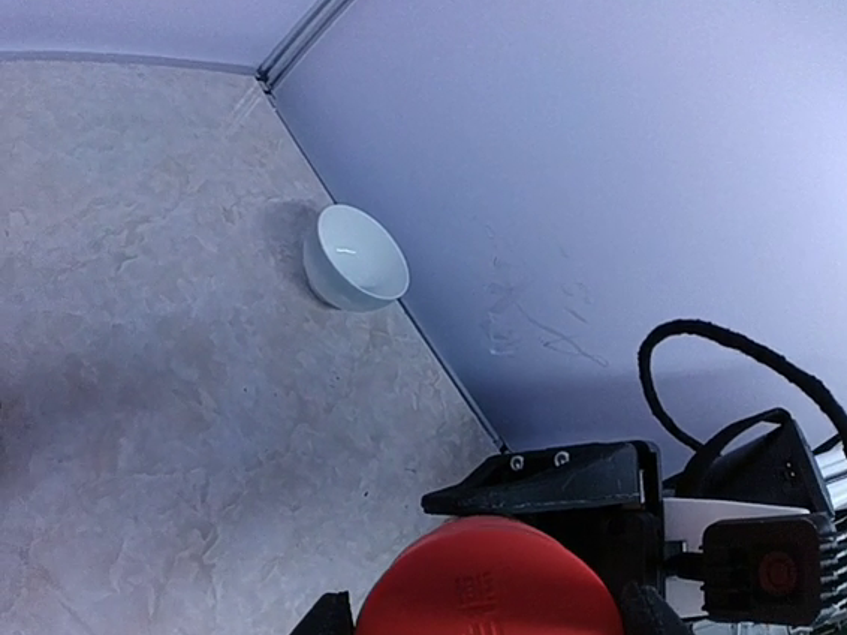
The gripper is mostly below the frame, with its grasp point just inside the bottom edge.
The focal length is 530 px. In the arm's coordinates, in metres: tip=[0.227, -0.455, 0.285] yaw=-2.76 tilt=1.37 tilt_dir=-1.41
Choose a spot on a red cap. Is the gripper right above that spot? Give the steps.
Red cap: pixel (487, 620)
Where the gripper would land: (487, 617)
Gap right in the picture: about -0.008 m
Gap up in the picture: about -0.004 m
Picture right, in the arm's axes = (cos(yaw), sin(yaw)) = (cos(-2.76), sin(-2.76)) = (-0.928, -0.372)
Picture up, in the arm's axes = (-sin(yaw), cos(yaw)) = (0.372, -0.928)
Move = gap right * picture right + gap up * picture up = -0.008 * (-0.928, -0.372) + (-0.004) * (0.372, -0.928) = (0.006, 0.007) m
New position = tip + move = (0.227, -0.455) + (0.006, 0.007) = (0.233, -0.448) m
Distance to move = sqrt(0.006^2 + 0.007^2) = 0.009 m
Lined up (within 0.02 m)? 0.009 < 0.02, so yes
